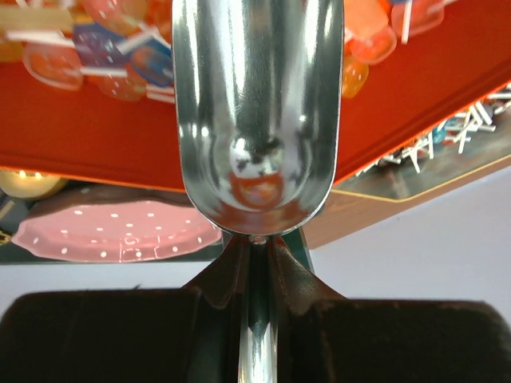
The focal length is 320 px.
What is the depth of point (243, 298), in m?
0.07
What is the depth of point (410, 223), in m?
0.49
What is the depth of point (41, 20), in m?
0.12
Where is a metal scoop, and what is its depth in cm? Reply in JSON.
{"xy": [258, 65], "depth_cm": 10.6}
